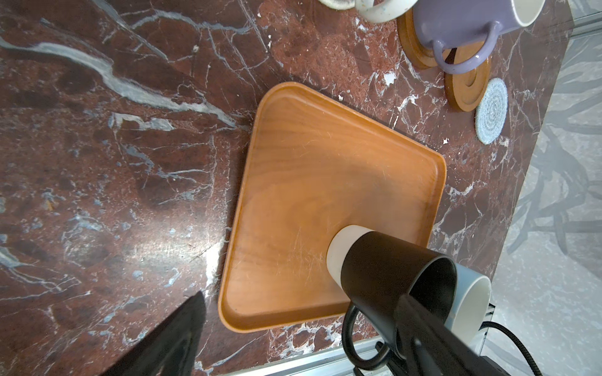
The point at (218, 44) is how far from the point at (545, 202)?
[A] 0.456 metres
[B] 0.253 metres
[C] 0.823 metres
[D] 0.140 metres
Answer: C
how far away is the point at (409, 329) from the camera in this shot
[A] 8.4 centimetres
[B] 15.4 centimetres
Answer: A
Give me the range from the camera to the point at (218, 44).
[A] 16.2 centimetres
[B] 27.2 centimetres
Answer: A
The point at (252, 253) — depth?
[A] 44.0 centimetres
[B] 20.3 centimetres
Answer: B
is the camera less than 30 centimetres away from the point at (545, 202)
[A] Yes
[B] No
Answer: B
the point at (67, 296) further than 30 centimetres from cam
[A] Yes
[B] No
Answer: B
